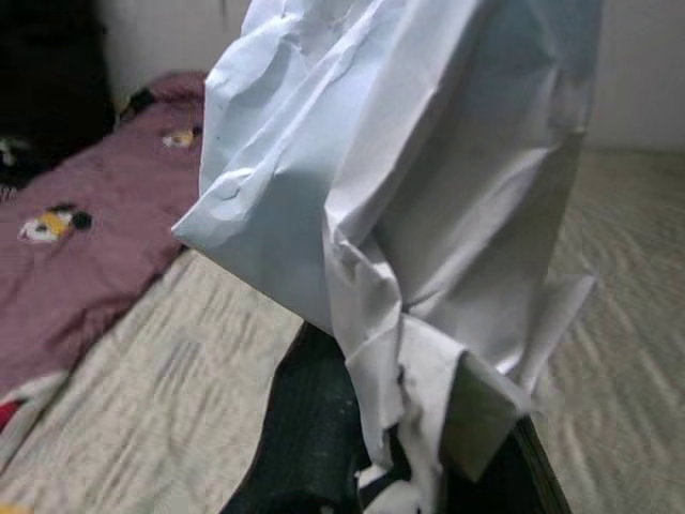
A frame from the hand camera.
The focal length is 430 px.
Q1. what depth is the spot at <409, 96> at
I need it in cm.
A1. I'd say 6.9 cm.

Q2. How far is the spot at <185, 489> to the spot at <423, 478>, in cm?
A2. 43.8 cm or so.

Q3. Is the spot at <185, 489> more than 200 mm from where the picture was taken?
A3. Yes

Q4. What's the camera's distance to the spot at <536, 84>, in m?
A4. 0.069 m.

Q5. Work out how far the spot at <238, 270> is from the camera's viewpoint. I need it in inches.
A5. Somewhere near 3.0 in.

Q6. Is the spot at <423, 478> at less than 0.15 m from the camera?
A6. Yes

